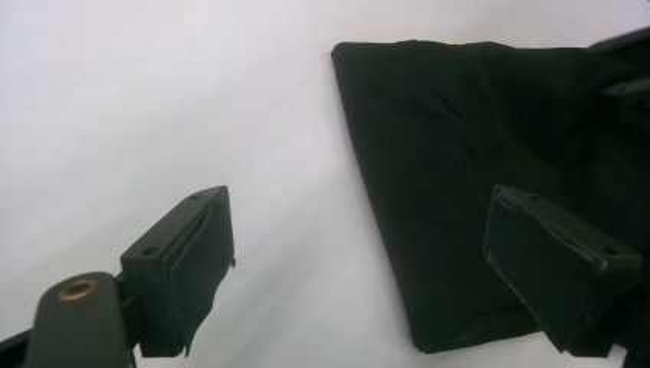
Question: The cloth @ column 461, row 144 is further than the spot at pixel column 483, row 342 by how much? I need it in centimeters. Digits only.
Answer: 5.3

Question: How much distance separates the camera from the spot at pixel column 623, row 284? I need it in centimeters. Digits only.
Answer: 6.3

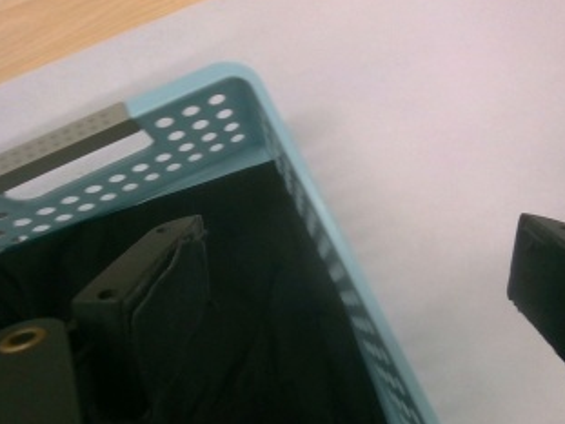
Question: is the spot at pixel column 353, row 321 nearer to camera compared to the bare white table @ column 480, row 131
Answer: Yes

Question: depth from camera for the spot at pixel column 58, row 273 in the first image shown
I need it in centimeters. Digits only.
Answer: 13.5

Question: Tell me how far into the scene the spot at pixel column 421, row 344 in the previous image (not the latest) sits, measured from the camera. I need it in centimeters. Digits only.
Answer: 14.6

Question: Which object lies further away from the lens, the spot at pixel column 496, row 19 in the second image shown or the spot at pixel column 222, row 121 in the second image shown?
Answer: spot at pixel column 496, row 19 in the second image shown

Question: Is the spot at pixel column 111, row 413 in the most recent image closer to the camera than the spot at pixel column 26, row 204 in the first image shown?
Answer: Yes

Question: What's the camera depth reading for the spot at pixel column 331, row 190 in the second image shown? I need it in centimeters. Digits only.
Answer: 26.9

